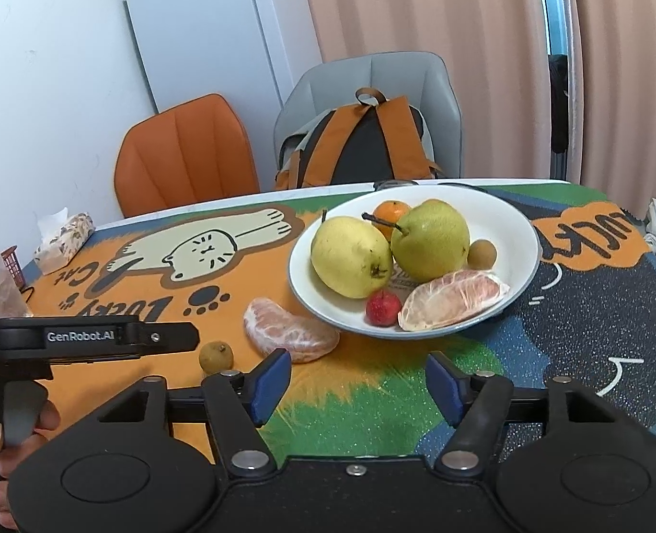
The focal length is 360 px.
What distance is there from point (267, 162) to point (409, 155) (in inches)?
24.71

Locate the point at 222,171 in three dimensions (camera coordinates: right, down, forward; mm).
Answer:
(-337, -298, 1067)

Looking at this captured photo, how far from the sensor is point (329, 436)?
0.672 feet

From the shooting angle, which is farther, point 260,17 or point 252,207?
point 260,17

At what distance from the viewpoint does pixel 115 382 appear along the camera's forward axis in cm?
28.3

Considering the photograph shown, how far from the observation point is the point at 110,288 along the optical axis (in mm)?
436

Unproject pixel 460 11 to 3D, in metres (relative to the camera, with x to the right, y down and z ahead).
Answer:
(0.492, -1.003, 1.060)

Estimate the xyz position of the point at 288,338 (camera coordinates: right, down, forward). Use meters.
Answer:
(-0.029, 0.052, 0.255)

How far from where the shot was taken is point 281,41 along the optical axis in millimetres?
919

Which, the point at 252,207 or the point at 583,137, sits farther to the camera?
the point at 583,137

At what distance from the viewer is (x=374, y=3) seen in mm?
1134

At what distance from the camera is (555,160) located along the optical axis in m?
1.365

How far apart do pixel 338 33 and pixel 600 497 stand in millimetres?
1590

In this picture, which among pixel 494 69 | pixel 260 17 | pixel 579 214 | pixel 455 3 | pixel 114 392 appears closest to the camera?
pixel 114 392

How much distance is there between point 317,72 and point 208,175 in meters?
0.485

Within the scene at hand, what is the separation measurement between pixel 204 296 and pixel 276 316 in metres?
0.119

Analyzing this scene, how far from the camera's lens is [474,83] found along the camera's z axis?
122.7 cm

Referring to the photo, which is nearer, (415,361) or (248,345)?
(415,361)

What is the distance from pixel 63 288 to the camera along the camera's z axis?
48.6 cm

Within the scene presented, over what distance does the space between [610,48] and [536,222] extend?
1.371 meters

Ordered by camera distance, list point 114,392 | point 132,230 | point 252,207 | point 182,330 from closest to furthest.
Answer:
1. point 182,330
2. point 114,392
3. point 252,207
4. point 132,230

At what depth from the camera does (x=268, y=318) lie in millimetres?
280

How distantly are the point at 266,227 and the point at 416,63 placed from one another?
551mm
